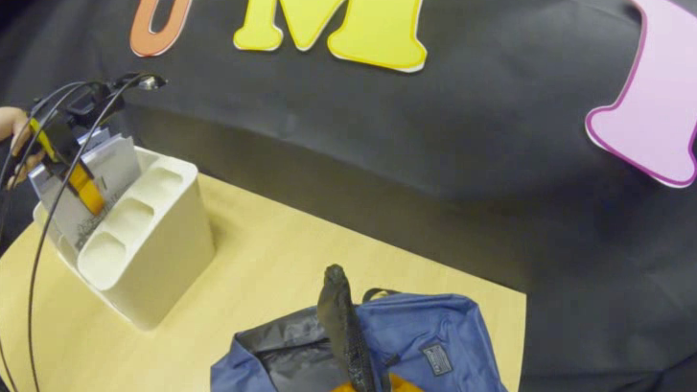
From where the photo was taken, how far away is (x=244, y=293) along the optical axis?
48.5 centimetres

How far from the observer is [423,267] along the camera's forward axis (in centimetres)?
55.8

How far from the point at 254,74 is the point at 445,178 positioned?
38.4cm

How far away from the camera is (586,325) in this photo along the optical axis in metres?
0.408

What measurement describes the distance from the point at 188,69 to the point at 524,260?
78.2 centimetres

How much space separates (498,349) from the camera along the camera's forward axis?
410mm

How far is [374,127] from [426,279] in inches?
12.19

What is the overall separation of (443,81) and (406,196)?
21.5 cm

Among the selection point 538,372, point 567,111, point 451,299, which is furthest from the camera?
point 538,372

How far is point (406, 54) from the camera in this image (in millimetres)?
387

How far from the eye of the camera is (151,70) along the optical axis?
0.600m

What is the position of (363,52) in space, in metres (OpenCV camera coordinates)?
(0.017, -0.238, 0.413)

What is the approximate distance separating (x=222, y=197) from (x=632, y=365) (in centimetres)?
100.3

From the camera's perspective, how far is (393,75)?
1.343ft

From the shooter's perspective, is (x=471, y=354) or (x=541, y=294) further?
(x=541, y=294)

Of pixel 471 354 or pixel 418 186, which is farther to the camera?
pixel 418 186

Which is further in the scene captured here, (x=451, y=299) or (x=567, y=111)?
(x=451, y=299)

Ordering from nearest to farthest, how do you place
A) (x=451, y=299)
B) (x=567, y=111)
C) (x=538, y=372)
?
(x=567, y=111), (x=451, y=299), (x=538, y=372)

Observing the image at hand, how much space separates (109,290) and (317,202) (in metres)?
0.420

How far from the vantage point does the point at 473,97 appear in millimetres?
371

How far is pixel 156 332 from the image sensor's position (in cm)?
40.6

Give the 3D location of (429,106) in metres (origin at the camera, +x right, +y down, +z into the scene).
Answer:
(0.104, -0.142, 0.407)

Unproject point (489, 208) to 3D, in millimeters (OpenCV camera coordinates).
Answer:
(207, 13, 436)
